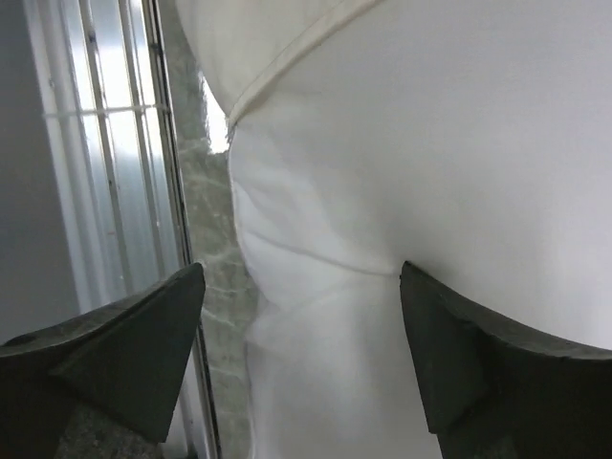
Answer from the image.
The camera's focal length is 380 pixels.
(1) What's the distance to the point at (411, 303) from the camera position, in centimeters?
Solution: 13.3 cm or so.
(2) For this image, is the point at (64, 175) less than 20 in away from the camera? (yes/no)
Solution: yes
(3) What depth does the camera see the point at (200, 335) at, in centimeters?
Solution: Approximately 32.0 cm.
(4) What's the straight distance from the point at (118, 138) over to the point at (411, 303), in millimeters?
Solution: Looks like 270 mm.
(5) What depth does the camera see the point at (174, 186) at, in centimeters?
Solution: I'd say 30.5 cm.
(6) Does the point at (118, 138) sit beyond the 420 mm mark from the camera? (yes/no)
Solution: no
